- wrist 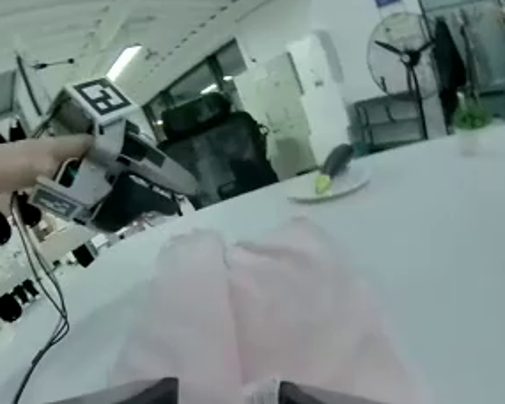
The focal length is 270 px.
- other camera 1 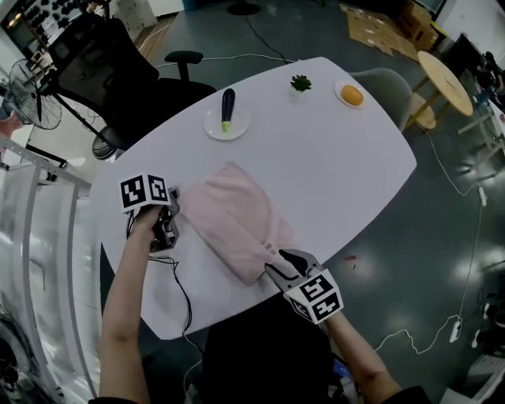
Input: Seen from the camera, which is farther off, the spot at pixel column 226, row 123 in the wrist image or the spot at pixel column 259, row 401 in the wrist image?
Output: The spot at pixel column 226, row 123 in the wrist image
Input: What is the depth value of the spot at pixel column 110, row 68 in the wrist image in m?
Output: Roughly 3.02 m
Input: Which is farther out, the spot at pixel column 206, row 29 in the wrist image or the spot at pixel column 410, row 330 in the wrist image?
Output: The spot at pixel column 206, row 29 in the wrist image
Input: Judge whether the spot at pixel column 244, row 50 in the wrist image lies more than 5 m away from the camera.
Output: No
